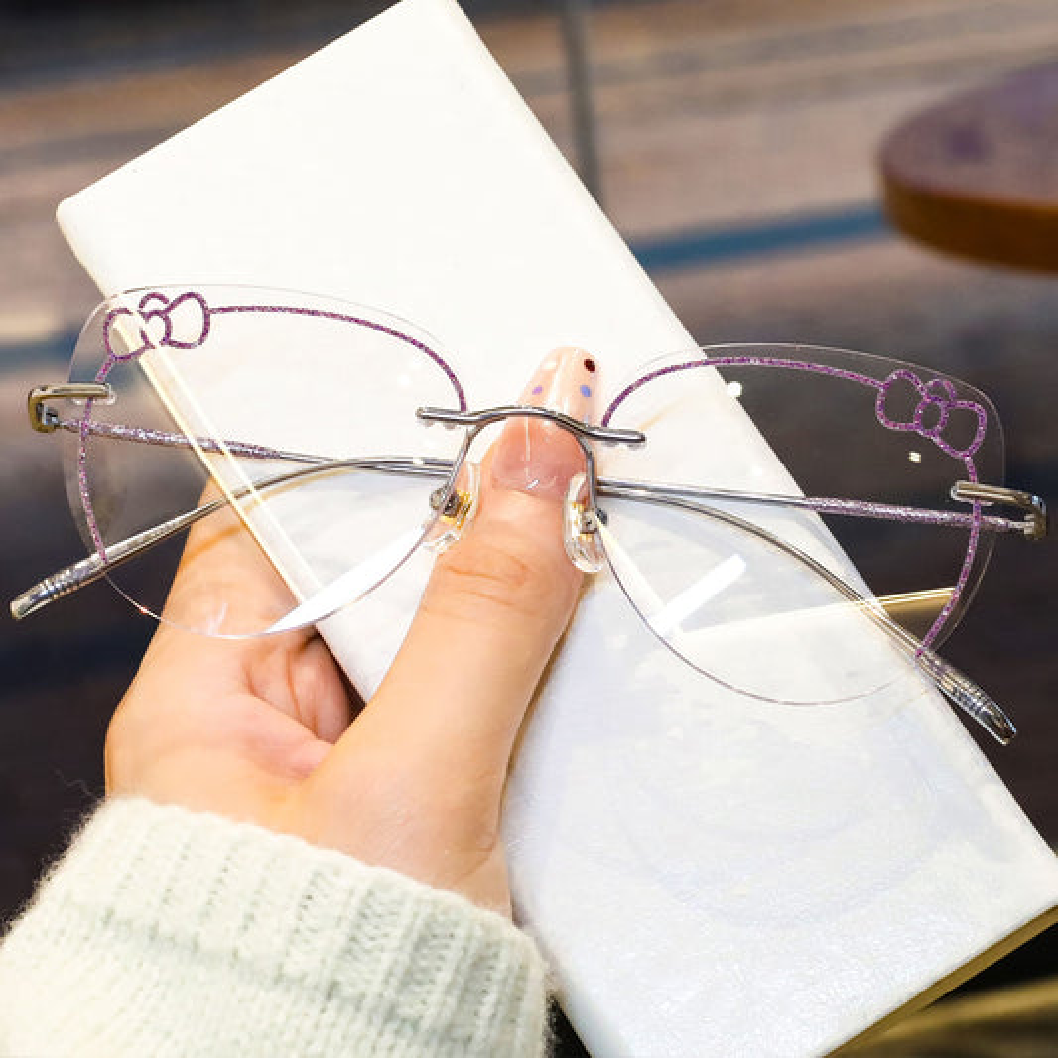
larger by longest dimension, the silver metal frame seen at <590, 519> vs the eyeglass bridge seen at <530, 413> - The silver metal frame
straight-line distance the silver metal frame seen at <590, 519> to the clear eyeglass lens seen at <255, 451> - 2 inches
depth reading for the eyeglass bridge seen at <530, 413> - 11 inches
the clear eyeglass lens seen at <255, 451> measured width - 2 inches
